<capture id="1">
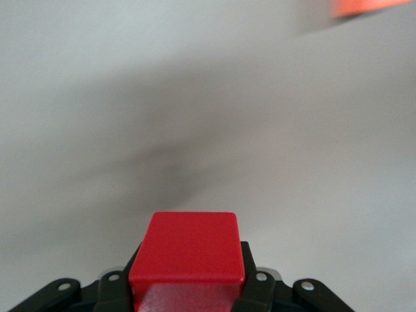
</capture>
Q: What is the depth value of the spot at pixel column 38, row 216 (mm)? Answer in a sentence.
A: I'd estimate 287 mm.
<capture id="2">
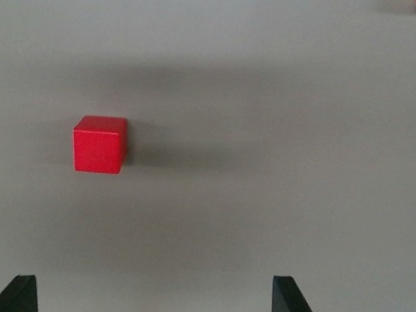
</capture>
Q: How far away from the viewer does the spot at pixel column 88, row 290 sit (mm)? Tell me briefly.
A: About 542 mm.
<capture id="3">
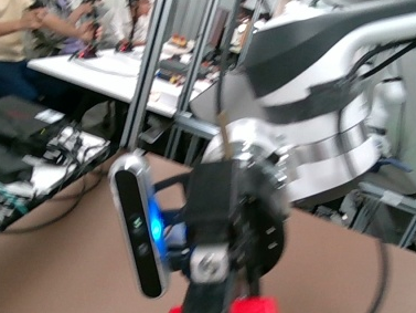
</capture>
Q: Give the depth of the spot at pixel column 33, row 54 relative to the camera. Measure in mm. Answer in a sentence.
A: It's roughly 2651 mm from the lens.
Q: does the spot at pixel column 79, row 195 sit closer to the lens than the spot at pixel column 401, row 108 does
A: Yes.
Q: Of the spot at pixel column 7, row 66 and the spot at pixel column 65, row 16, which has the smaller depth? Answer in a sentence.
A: That's the spot at pixel column 7, row 66.
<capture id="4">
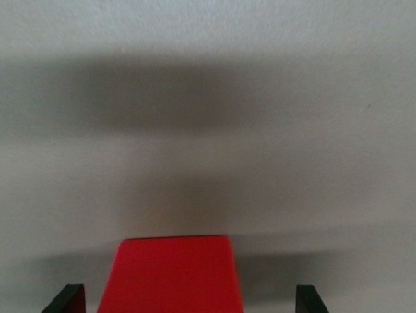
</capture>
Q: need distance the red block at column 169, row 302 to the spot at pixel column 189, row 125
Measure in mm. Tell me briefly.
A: Somewhere around 64 mm.
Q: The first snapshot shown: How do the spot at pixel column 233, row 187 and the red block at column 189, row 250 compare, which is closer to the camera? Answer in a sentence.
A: That would be the red block at column 189, row 250.
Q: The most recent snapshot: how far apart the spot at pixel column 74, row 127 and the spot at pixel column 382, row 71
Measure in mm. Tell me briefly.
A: Best guess: 120 mm.
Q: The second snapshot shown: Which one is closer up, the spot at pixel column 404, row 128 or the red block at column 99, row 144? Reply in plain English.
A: The red block at column 99, row 144, by the look of it.
